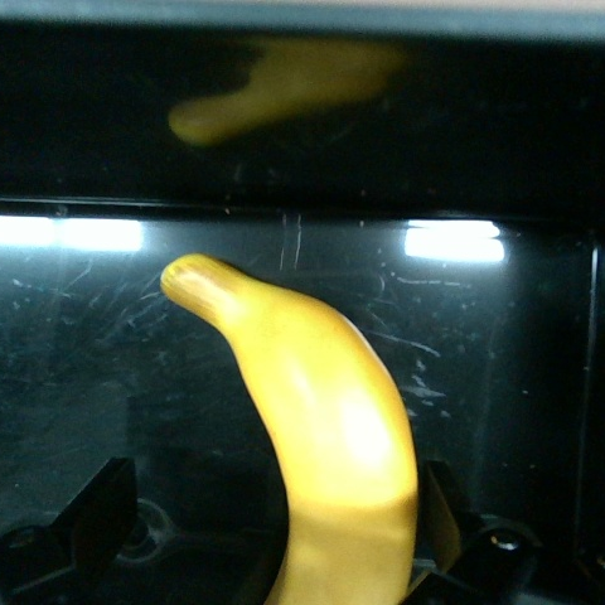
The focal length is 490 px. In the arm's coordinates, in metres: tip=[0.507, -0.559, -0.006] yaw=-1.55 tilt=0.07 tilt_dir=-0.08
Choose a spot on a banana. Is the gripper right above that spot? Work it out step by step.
Banana: at (327, 400)
Spot straight below the gripper: (279, 492)
Offset right in the image ~ 0.015 m
Offset up in the image ~ 0.040 m
Image right, in the arm's axes = (cos(yaw), sin(yaw)) = (cos(-1.55), sin(-1.55)) = (0.021, -1.000)
Image up, in the arm's axes = (-sin(yaw), cos(yaw)) = (1.000, 0.021)
Move = offset right * image right + offset up * image up = 0.015 * (0.021, -1.000) + 0.040 * (1.000, 0.021) = (0.040, -0.014) m
Goal = tip + move = (0.507, -0.559) + (0.040, -0.014) = (0.547, -0.573) m
Length of the move = sqrt(0.040**2 + (-0.014)**2) = 0.042 m
Lined up (within 0.02 m)? 0.042 >= 0.02, so no
